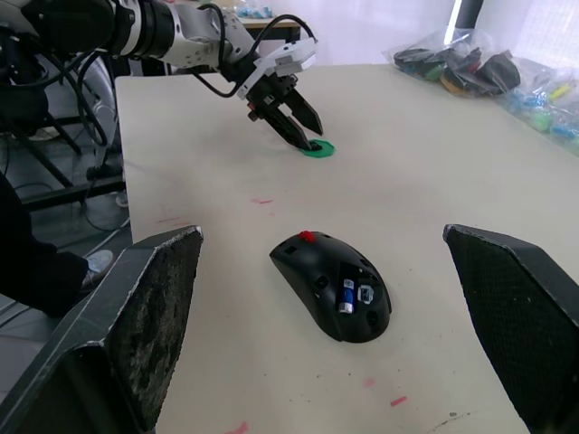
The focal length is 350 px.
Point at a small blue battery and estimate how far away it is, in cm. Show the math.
Location: (346, 294)
Edges: (345, 313), (348, 279)
Span in pixels = √((348 - 345)² + (313 - 279)²) = 34 px
True span ≈ 2.4 cm
Depth = focal length × true span / span in pixels = 350 × 2.4 / 34 = 24.7 cm
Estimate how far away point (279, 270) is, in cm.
28.9
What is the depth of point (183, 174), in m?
0.410
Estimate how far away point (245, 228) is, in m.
0.336
